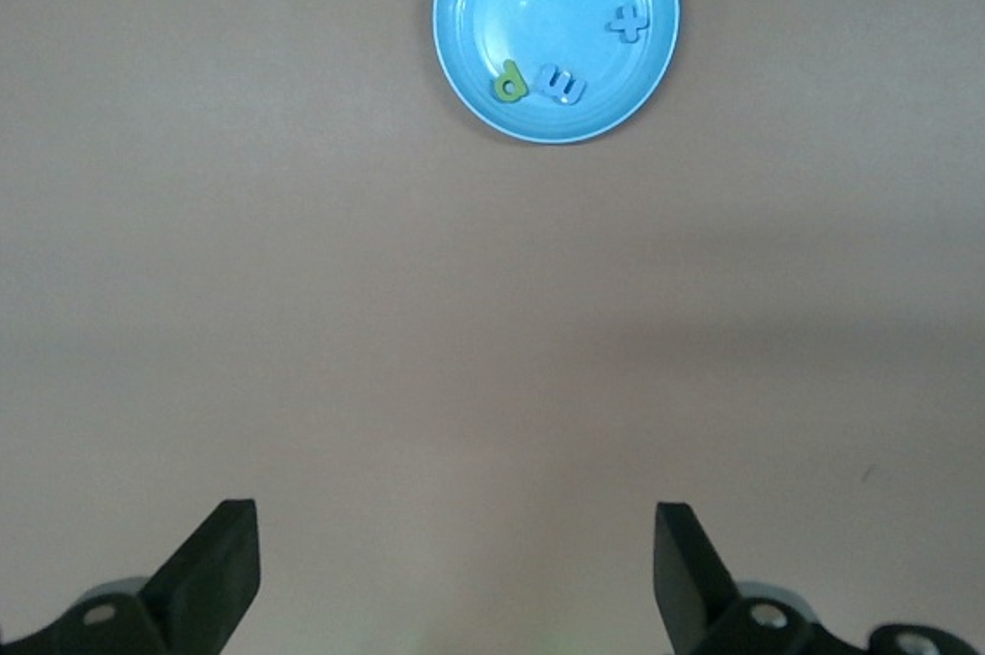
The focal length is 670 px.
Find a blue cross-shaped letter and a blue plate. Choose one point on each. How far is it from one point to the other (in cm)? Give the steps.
Blue cross-shaped letter: pixel (625, 23), depth ≈ 55.8 cm
Blue plate: pixel (555, 14), depth ≈ 56.2 cm
Difference across the image ≈ 5.8 cm
Depth difference = 56.2 - 55.8 = 0.4 cm
Distance = √(difference across the image² + depth difference²) = √(5.8² + 0.4²) = 5.8 cm
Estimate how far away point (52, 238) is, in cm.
62.4
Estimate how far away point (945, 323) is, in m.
0.601
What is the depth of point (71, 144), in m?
0.606
